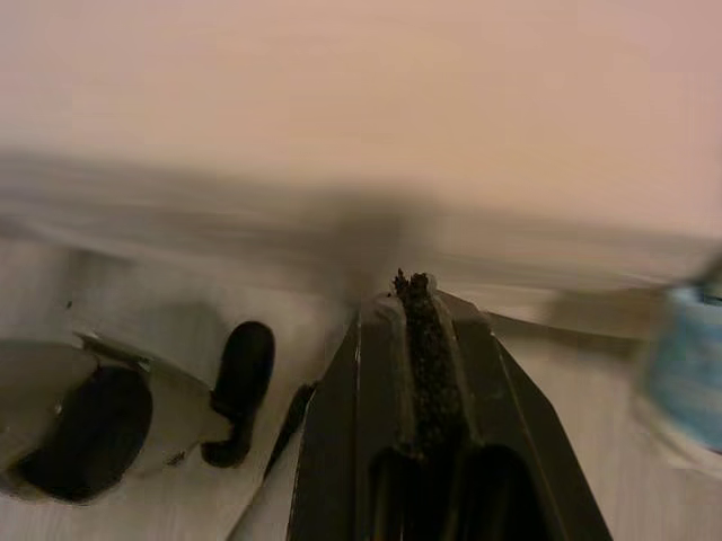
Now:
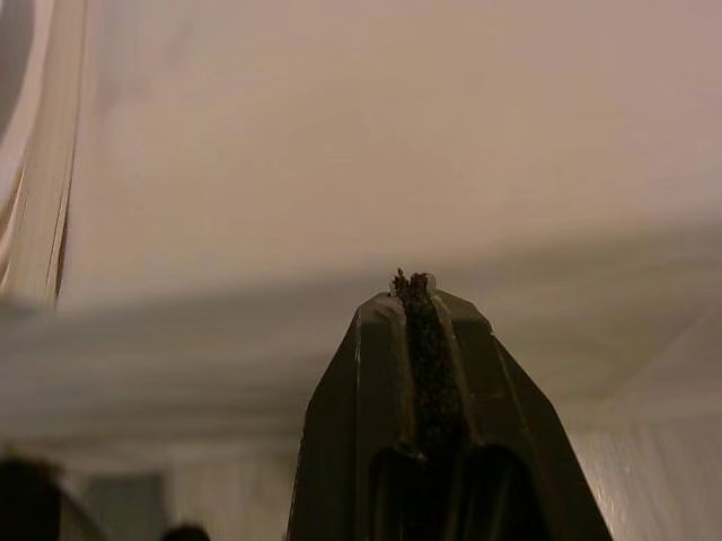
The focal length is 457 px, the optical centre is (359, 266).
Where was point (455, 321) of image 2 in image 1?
on the gripper
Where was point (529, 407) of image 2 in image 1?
on the gripper
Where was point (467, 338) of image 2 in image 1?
on the gripper
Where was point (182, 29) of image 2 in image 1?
out of view
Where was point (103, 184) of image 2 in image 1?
out of view
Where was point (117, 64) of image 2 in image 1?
out of view
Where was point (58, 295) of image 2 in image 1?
out of view
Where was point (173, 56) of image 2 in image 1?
out of view
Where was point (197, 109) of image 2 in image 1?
out of view
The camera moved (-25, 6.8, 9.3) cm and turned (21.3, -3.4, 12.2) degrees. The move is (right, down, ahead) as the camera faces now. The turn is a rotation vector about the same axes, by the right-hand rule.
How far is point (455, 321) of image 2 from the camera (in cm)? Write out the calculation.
Match in image 1: it moves with the camera, so can't triangulate
Depth by eye ≈ 7.7 cm
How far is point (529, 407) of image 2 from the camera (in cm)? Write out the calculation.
Match in image 1: it moves with the camera, so can't triangulate
Depth by eye ≈ 6.5 cm
